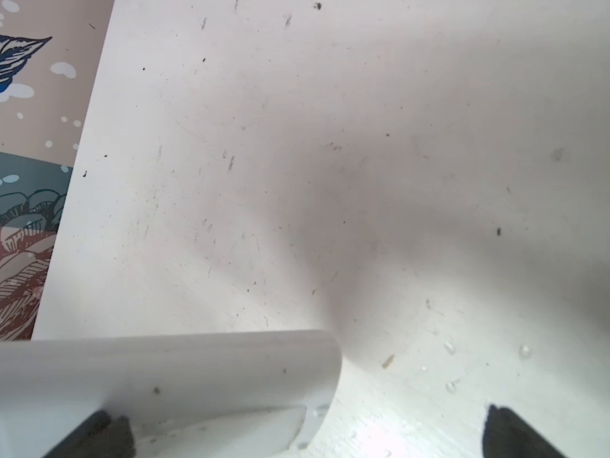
Depth to the point at (332, 318), please. Answer: 7.7 inches.
Depth to the point at (217, 259), please. Answer: 10.2 inches.
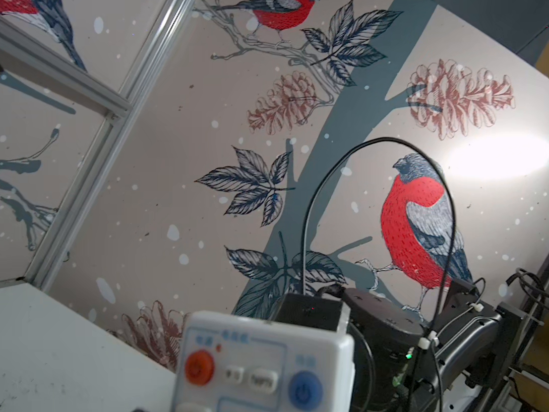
Depth to the point at (319, 398), please. Answer: 3.0 inches.
Depth to the point at (147, 92), please. Answer: 33.0 inches.
